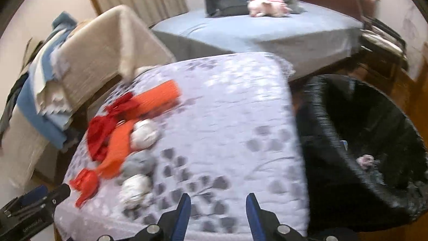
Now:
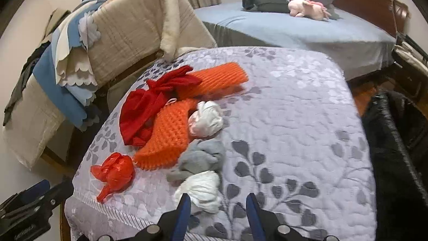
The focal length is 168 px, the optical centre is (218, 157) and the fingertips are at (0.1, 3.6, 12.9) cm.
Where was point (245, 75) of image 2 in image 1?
[178, 90]
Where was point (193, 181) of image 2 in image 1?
[126, 184]
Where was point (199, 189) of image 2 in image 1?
[129, 188]
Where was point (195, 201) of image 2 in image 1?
[128, 197]
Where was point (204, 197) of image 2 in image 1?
[132, 194]
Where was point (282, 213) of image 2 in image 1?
[196, 204]
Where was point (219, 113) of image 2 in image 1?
[153, 128]
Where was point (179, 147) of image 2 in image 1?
[121, 159]
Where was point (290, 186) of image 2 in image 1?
[204, 182]
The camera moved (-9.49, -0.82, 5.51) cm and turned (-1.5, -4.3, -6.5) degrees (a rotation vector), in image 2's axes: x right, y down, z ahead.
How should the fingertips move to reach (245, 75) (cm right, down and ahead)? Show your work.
In image 1: (178, 90)
Lens distortion: too large to triangulate
Depth: about 28.4 cm
Right of the camera: about 5.0 cm
Down from the camera: about -15.4 cm
Offset = (right, down, depth) - fingertips = (5.0, -15.4, 28.4) - (0.1, 3.6, 12.9) = (4.9, -19.0, 15.5) cm
Between the fingers? no
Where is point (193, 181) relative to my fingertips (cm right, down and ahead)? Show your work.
In image 1: (126, 184)
Lens distortion: too large to triangulate
Depth: about 17.5 cm
Right of the camera = (x - centre x) * depth / focal length = (193 - 218) * 17.5 / 168 = -2.6 cm
Down from the camera = (y - centre y) * depth / focal length = (181 - 157) * 17.5 / 168 = 2.5 cm
Offset = (right, down, depth) - fingertips = (-2.6, 2.5, 17.5) - (0.1, 3.6, 12.9) = (-2.7, -1.1, 4.6) cm
Between the fingers? no
